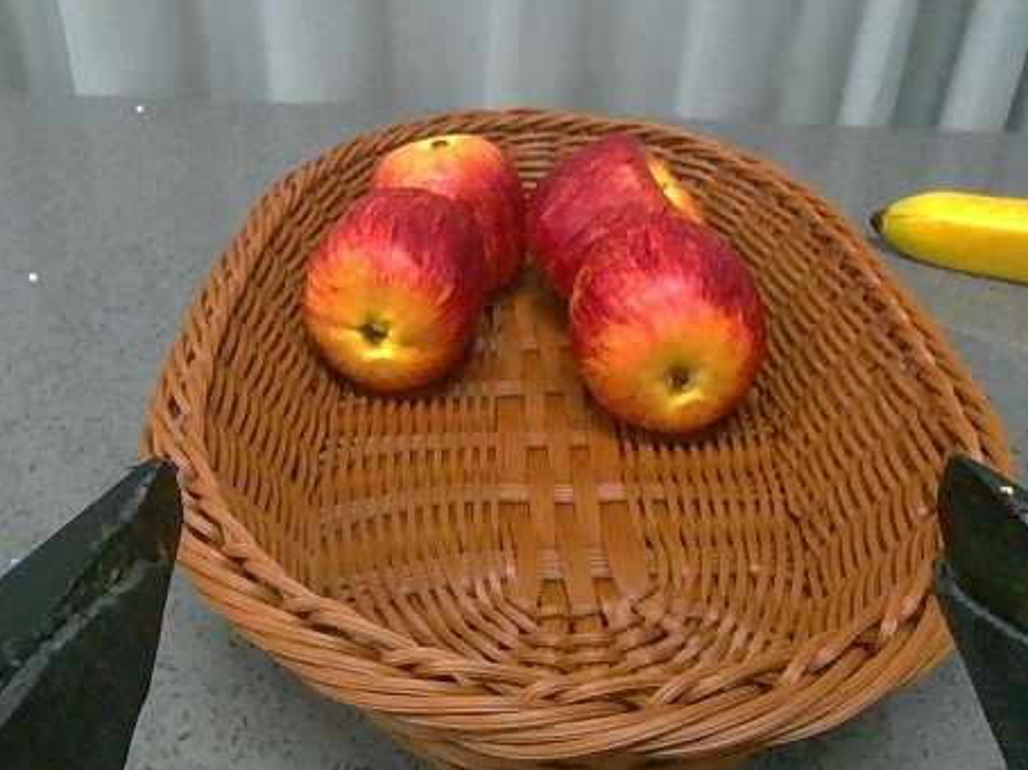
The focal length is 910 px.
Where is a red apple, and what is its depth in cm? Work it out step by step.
Location: (397, 270)
Edge pixels: (385, 387), (403, 188)
Span in pixels = sqrt((403 - 385)^2 + (387 - 188)^2) = 200 px
Physical span ≈ 7.1 cm
Distance from the camera = focal length * physical span / span in pixels = 910 * 7.1 / 200 = 32.3 cm
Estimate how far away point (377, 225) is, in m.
0.310
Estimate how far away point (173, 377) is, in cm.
25.4
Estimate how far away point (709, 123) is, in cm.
64.9
